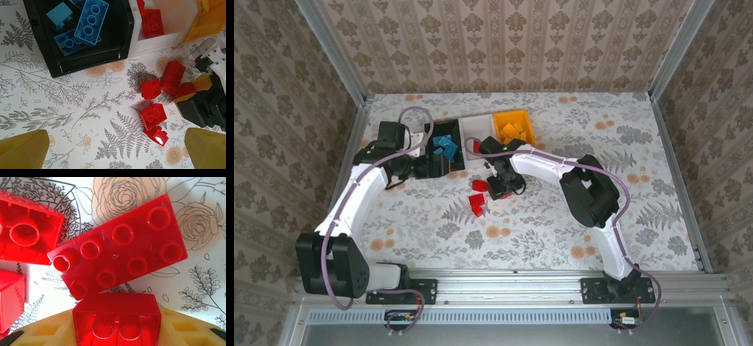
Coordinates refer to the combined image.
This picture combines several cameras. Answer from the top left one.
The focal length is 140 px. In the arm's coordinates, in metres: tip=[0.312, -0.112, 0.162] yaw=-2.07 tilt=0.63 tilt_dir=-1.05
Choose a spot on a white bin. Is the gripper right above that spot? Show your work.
White bin: at (166, 38)
Going straight down, the gripper lands at: (85, 111)
Error right in the picture ≈ 0.134 m
Error up in the picture ≈ 0.124 m
Picture right, in the arm's axes = (cos(yaw), sin(yaw)) = (cos(-2.07), sin(-2.07)) = (-0.479, -0.878)
Picture up, in the arm's axes = (-sin(yaw), cos(yaw)) = (0.878, -0.479)
Move = error right × picture right + error up × picture up = 0.134 × (-0.479, -0.878) + 0.124 × (0.878, -0.479) = (0.045, -0.177) m
New position = tip + move = (0.312, -0.112) + (0.045, -0.177) = (0.357, -0.289) m
Distance to move = √(0.045² + (-0.177)²) = 0.183 m
Lined up (within 0.02 m)? 0.183 ≥ 0.02, so no
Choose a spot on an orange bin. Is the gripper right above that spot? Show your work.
Orange bin: at (208, 17)
Going straight down, the gripper lands at: (85, 111)
Error right in the picture ≈ 0.272 m
Error up in the picture ≈ 0.199 m
Picture right, in the arm's axes = (cos(yaw), sin(yaw)) = (cos(-2.07), sin(-2.07)) = (-0.479, -0.878)
Picture up, in the arm's axes = (-sin(yaw), cos(yaw)) = (0.878, -0.479)
Move = error right × picture right + error up × picture up = 0.272 × (-0.479, -0.878) + 0.199 × (0.878, -0.479) = (0.044, -0.334) m
New position = tip + move = (0.312, -0.112) + (0.044, -0.334) = (0.356, -0.446) m
Distance to move = √(0.044² + (-0.334)²) = 0.337 m
Lined up (within 0.02 m)? 0.337 ≥ 0.02, so no
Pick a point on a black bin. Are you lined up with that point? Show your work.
Black bin: at (88, 61)
Going straight down, the gripper lands at: (85, 111)
Error right in the picture ≈ -0.001 m
Error up in the picture ≈ 0.076 m
Picture right, in the arm's axes = (cos(yaw), sin(yaw)) = (cos(-2.07), sin(-2.07)) = (-0.479, -0.878)
Picture up, in the arm's axes = (-sin(yaw), cos(yaw)) = (0.878, -0.479)
Move = error right × picture right + error up × picture up = -0.001 × (-0.479, -0.878) + 0.076 × (0.878, -0.479) = (0.067, -0.036) m
New position = tip + move = (0.312, -0.112) + (0.067, -0.036) = (0.379, -0.148) m
Distance to move = √(0.067² + (-0.036)²) = 0.076 m
Lined up (within 0.02 m)? 0.076 ≥ 0.02, so no
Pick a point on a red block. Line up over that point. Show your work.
Red block: at (153, 23)
Going straight down, the gripper lands at: (85, 111)
Error right in the picture ≈ 0.122 m
Error up in the picture ≈ 0.161 m
Picture right, in the arm's axes = (cos(yaw), sin(yaw)) = (cos(-2.07), sin(-2.07)) = (-0.479, -0.878)
Picture up, in the arm's axes = (-sin(yaw), cos(yaw)) = (0.878, -0.479)
Move = error right × picture right + error up × picture up = 0.122 × (-0.479, -0.878) + 0.161 × (0.878, -0.479) = (0.083, -0.184) m
New position = tip + move = (0.312, -0.112) + (0.083, -0.184) = (0.395, -0.296) m
Distance to move = √(0.083² + (-0.184)²) = 0.202 m
Lined up before the move (within 0.02 m)? 0.202 ≥ 0.02, so no
